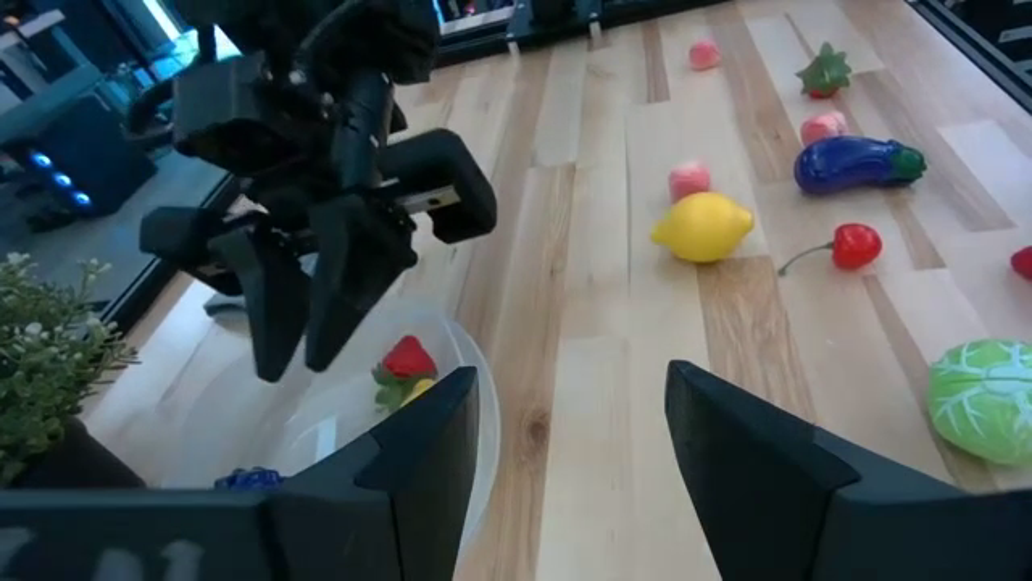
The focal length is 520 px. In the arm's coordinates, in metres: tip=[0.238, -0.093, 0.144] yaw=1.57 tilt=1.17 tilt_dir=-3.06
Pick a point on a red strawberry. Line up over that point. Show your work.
Red strawberry: pixel (403, 355)
Where the gripper would land: below the image
Error right in the image ≈ -0.107 m
Error up in the image ≈ 0.132 m
Image right, in the arm's axes = (cos(yaw), sin(yaw)) = (cos(1.57), sin(1.57)) = (0.001, 1.000)
Image up, in the arm's axes = (-sin(yaw), cos(yaw)) = (-1.000, 0.001)
Move = error right * image right + error up * image up = -0.107 * (0.001, 1.000) + 0.132 * (-1.000, 0.001) = (-0.132, -0.107) m
Target = tip + move = (0.238, -0.093) + (-0.132, -0.107) = (0.106, -0.200) m
Distance to move = sqrt((-0.132)^2 + (-0.107)^2) = 0.170 m
Lined up already (within 0.02 m)? 0.170 >= 0.02, so no
